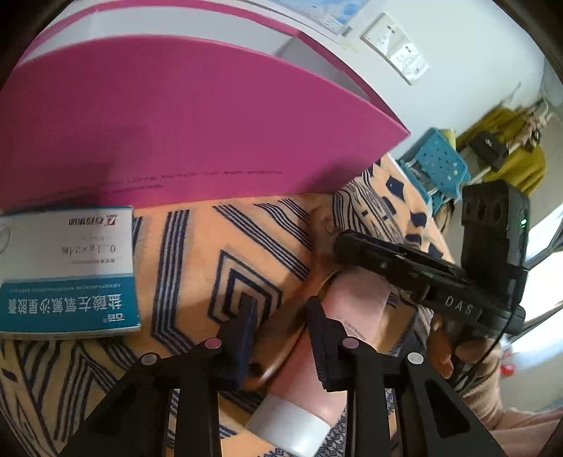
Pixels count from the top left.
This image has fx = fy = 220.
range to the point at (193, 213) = 14 centimeters.
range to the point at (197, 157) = 10 centimeters.
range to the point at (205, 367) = 6 centimeters.
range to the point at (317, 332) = 9 centimeters.
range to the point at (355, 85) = 18 centimeters.
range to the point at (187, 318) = 11 centimeters.
